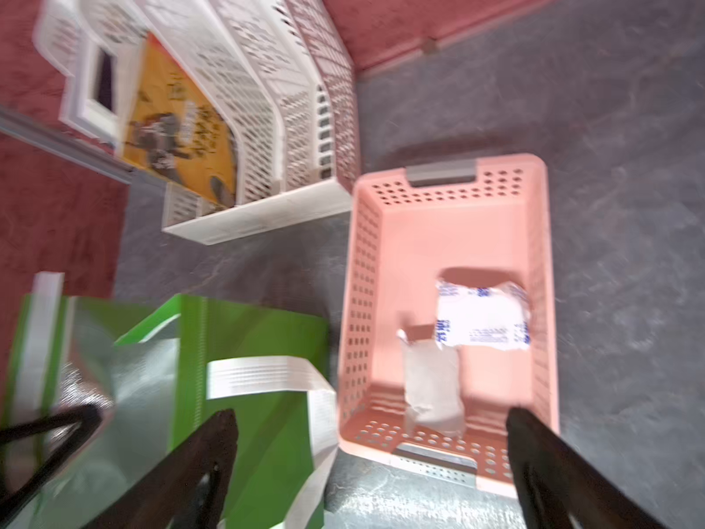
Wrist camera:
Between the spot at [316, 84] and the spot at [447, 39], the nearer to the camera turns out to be the spot at [447, 39].
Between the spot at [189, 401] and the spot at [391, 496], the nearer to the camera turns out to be the spot at [189, 401].
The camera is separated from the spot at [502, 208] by 14.5 in.
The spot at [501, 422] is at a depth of 13.0 in.
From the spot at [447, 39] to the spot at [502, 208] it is 11.0 in.
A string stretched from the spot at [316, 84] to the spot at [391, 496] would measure 23.8 in.
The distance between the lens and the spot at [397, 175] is 13.9 in.
